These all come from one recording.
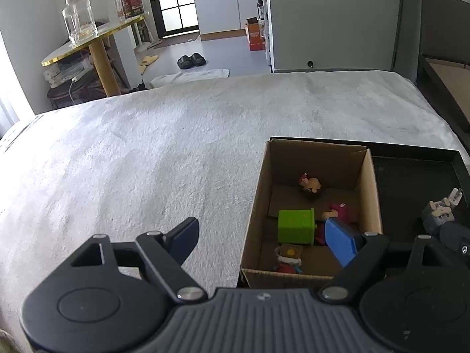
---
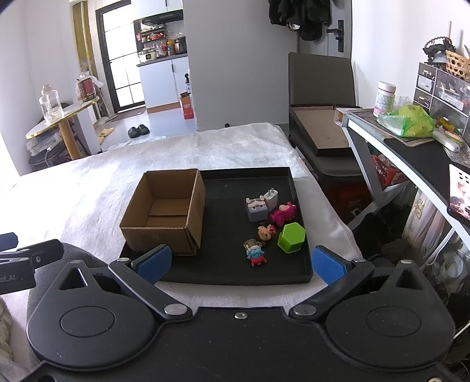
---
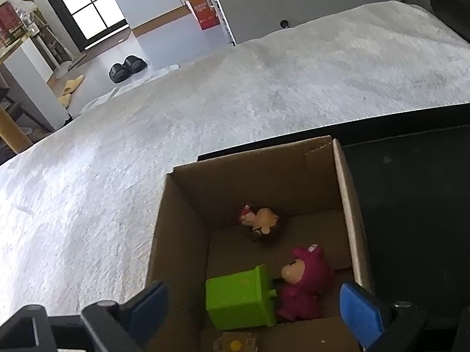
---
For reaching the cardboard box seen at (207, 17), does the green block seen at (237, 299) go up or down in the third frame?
up
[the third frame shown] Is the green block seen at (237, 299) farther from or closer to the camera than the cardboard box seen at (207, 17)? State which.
closer
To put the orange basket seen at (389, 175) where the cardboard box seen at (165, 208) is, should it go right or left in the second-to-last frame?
left
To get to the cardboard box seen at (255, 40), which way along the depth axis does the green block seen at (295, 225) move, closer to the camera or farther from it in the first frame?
farther
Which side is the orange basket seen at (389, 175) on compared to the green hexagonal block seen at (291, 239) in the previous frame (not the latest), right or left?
right
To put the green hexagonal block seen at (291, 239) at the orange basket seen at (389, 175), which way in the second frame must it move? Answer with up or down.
up
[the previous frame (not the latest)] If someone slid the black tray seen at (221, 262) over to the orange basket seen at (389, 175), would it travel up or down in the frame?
up
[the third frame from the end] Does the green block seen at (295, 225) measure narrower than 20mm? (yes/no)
no
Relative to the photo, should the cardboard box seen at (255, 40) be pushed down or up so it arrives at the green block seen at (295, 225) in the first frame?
down
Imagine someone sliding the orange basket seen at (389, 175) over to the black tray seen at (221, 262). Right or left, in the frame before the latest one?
left
